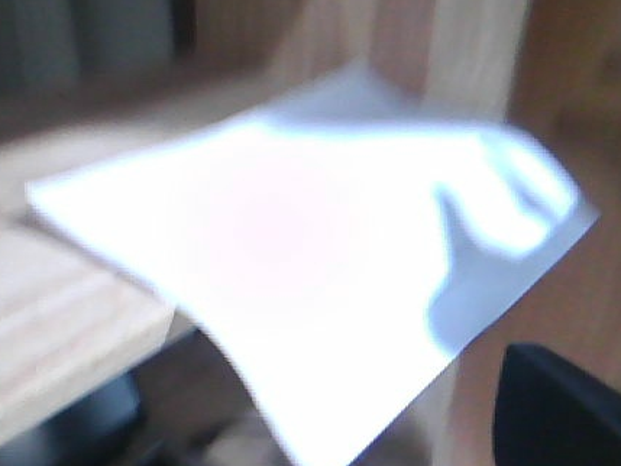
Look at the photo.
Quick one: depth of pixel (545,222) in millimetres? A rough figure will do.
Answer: roughly 482 mm
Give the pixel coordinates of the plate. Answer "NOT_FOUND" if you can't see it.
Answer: NOT_FOUND
